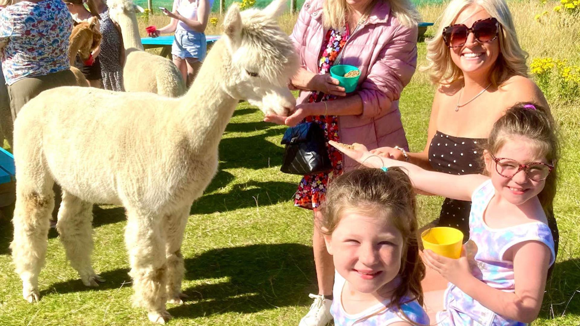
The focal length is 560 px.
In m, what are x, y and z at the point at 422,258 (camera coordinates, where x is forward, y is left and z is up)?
(2.18, -0.51, -0.37)

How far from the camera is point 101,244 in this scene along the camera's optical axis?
433 centimetres

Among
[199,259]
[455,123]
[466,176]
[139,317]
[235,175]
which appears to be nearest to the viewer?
[466,176]

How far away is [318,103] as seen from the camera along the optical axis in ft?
8.85

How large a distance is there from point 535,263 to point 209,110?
1736mm

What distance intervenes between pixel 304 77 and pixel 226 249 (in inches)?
74.6

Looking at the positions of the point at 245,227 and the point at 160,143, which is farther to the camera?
the point at 245,227

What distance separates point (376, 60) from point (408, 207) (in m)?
1.27

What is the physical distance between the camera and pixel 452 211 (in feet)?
8.46

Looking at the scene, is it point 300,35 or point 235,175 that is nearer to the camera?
point 300,35

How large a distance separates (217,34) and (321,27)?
9.14 meters

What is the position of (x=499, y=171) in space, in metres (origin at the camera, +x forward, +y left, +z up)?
(1.82, -0.68, -0.03)

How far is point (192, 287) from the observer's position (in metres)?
3.67

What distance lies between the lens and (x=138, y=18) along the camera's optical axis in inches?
546

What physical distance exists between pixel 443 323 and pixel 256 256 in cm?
223

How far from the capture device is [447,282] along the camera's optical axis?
7.93 feet

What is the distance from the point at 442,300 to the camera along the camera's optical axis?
7.38 ft

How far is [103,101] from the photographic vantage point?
3176 mm

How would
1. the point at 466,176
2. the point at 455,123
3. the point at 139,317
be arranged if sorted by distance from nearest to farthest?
the point at 466,176
the point at 455,123
the point at 139,317

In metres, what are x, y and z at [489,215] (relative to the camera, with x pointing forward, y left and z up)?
(1.93, -0.69, -0.18)

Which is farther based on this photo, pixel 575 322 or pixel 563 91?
pixel 563 91

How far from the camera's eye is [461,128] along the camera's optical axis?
8.36ft

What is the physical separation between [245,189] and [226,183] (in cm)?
30
